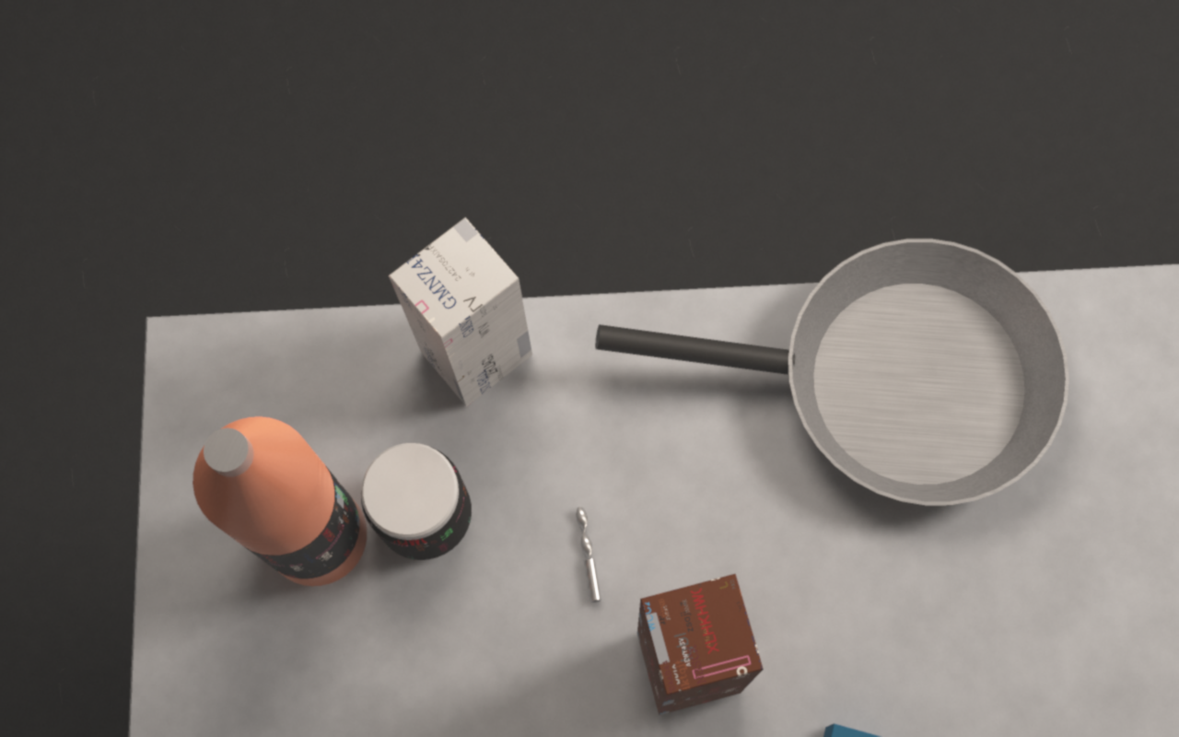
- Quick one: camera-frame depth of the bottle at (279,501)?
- About 1.04 metres
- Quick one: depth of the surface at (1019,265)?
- About 2.12 metres
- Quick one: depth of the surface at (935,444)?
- About 1.29 metres
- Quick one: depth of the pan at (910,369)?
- About 1.31 metres
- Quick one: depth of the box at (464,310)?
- About 1.13 metres
